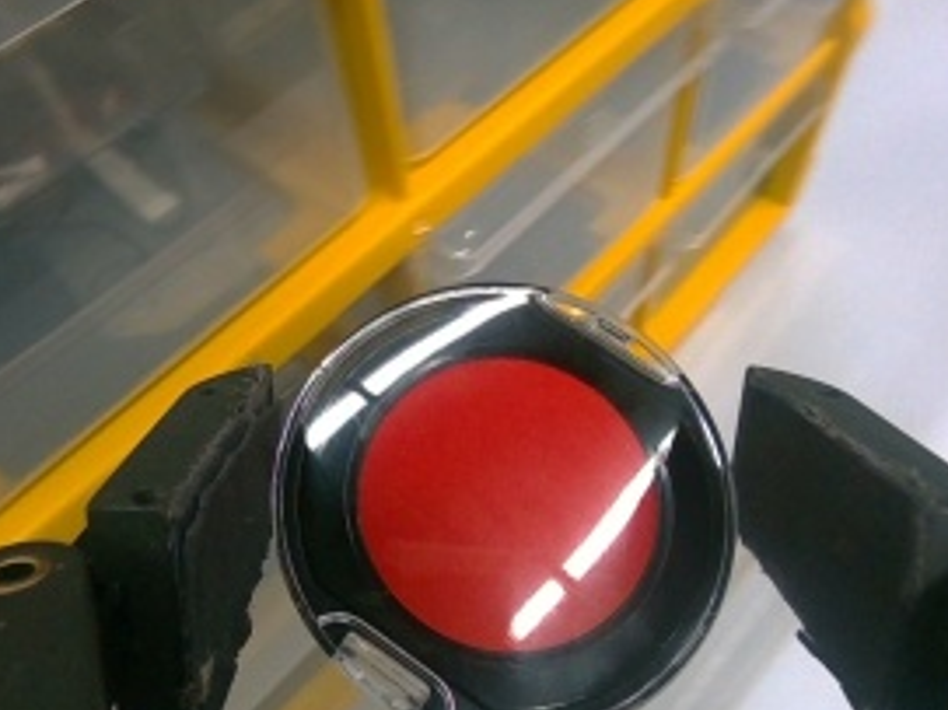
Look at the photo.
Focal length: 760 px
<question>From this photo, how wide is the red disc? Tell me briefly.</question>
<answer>3.2 cm or so.</answer>
